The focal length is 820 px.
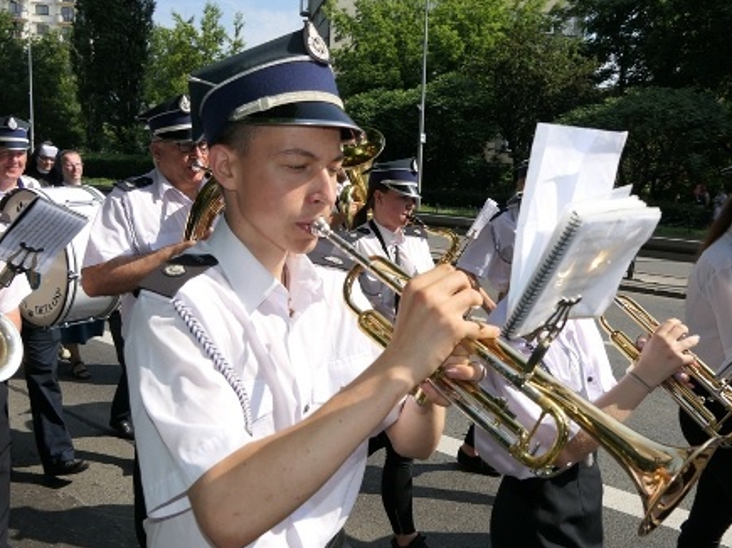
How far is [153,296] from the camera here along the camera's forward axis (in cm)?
161

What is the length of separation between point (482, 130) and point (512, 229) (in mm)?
30045

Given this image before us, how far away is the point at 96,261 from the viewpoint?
3.94 metres

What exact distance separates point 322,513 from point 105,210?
8.82 ft

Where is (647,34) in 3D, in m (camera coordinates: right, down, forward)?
(11.27, -9.62, 33.56)

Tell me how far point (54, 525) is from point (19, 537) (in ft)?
0.71

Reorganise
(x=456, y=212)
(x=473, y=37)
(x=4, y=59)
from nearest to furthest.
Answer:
1. (x=456, y=212)
2. (x=473, y=37)
3. (x=4, y=59)

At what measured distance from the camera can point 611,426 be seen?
1.91 m

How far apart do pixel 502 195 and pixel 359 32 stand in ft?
46.0

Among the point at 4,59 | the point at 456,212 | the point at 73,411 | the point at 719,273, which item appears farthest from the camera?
the point at 4,59

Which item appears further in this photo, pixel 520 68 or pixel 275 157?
pixel 520 68

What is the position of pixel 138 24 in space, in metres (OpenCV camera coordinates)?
(-13.61, -14.96, 49.43)

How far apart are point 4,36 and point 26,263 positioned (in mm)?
60472

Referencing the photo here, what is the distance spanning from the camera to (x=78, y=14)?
4933 centimetres

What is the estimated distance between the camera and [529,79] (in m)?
32.9

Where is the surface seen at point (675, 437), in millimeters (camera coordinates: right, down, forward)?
(2370, 1257, 6339)

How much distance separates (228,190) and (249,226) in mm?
97

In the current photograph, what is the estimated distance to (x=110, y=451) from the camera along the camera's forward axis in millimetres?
5885

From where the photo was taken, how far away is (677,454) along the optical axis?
193 centimetres

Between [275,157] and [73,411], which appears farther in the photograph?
[73,411]

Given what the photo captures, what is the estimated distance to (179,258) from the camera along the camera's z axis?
1737mm

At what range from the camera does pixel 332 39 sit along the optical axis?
162 ft

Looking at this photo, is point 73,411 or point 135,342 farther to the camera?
point 73,411
